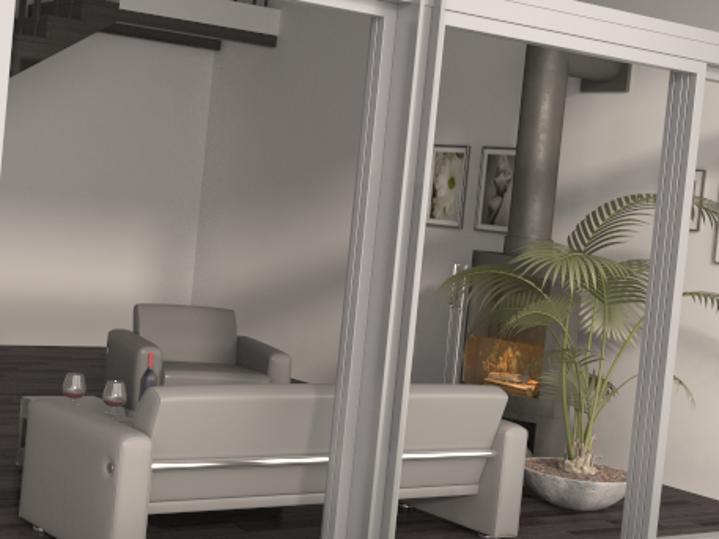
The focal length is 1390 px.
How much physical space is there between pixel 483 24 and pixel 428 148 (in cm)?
56

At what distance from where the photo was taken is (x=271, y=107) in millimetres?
11640

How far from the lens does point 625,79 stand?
8586 mm

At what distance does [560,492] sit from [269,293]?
481 cm

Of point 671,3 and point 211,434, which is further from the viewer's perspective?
point 671,3

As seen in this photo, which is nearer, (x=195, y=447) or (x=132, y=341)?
(x=195, y=447)

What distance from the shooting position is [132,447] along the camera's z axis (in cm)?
512

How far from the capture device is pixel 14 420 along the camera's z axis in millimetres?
8101

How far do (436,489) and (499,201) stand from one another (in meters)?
3.53

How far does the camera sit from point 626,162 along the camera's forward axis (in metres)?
8.58

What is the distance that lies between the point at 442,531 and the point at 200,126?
668 cm

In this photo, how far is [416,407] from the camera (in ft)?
19.6

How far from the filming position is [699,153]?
26.8ft

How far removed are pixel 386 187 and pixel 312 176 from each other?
6.00 meters

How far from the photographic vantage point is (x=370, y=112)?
5182 millimetres

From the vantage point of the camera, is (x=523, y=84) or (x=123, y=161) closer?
(x=523, y=84)

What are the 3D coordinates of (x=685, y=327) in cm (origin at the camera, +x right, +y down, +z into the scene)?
(187, 33, 819)

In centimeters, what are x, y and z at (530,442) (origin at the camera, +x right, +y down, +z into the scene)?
(105, 106, 866)

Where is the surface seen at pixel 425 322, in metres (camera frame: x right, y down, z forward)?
(0.46, 0.38, 9.97)

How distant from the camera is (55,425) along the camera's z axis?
217 inches

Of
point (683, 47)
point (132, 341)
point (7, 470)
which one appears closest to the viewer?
point (683, 47)

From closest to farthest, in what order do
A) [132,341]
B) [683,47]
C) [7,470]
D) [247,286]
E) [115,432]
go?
1. [115,432]
2. [683,47]
3. [7,470]
4. [132,341]
5. [247,286]

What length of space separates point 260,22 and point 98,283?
8.65 feet
